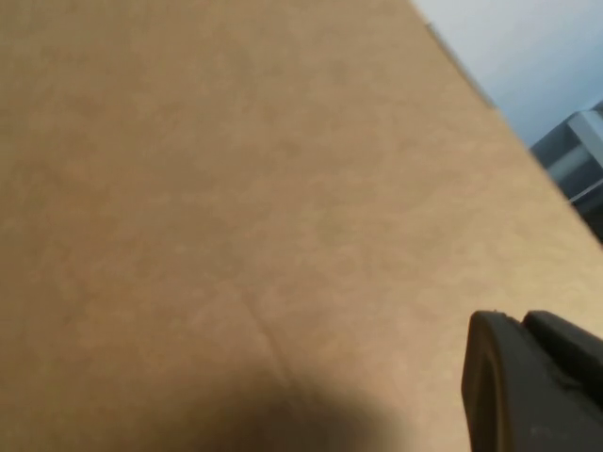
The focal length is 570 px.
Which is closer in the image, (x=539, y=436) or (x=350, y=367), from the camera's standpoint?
(x=539, y=436)

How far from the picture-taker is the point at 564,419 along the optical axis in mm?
76

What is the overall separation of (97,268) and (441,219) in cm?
10.8

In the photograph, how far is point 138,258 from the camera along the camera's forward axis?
11.2 centimetres

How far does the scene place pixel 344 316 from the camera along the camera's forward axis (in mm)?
135

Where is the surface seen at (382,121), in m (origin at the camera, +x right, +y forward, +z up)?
(0.028, 0.184, 0.036)

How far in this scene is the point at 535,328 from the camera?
4.14 inches

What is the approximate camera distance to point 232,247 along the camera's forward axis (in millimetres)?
126

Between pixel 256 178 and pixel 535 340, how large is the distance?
7.3 cm

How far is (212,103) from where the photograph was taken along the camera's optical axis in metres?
0.145

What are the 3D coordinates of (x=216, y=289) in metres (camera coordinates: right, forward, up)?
(-0.016, 0.118, -0.012)

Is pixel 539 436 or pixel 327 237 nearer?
pixel 539 436

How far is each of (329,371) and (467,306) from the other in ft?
0.189

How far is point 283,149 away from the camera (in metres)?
0.151

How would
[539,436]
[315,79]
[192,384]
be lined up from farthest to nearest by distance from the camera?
[315,79] > [192,384] > [539,436]

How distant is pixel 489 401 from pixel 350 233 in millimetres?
61

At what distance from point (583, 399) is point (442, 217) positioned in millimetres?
99

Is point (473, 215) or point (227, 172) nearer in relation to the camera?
point (227, 172)

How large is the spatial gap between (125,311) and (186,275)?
1.5 cm

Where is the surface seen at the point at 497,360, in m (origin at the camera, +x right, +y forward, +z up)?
(0.033, 0.093, -0.021)

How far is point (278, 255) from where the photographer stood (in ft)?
0.434

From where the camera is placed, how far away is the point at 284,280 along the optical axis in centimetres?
13.0

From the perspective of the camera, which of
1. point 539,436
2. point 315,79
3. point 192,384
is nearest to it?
point 539,436
